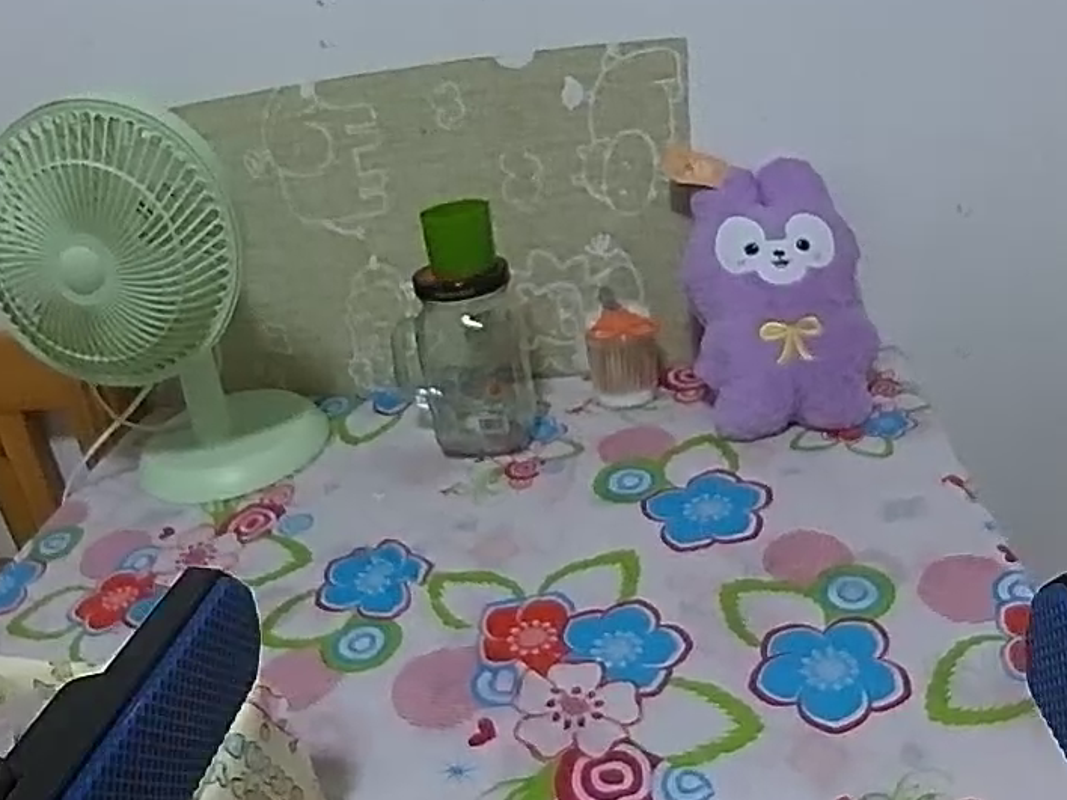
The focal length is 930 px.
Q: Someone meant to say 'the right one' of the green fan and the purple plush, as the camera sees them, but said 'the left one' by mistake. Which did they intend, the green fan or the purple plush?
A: The purple plush
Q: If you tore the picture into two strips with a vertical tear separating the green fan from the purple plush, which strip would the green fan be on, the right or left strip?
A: Left
